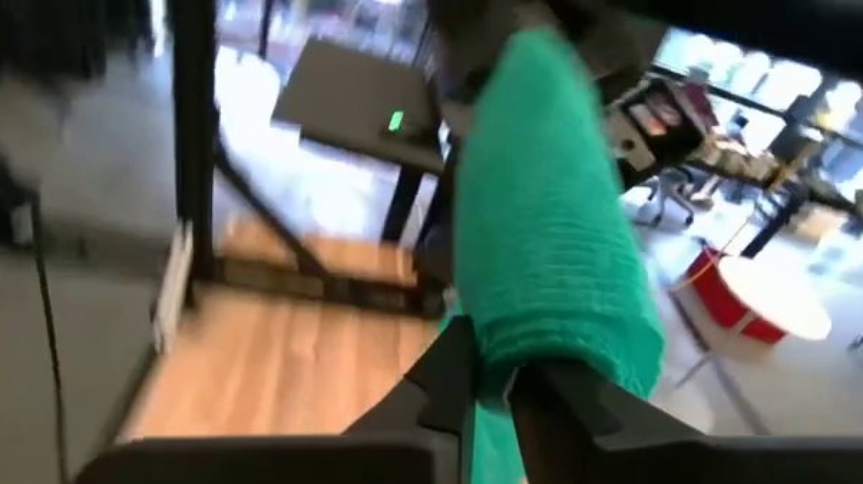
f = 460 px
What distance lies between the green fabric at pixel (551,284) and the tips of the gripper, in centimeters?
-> 2.4 centimeters
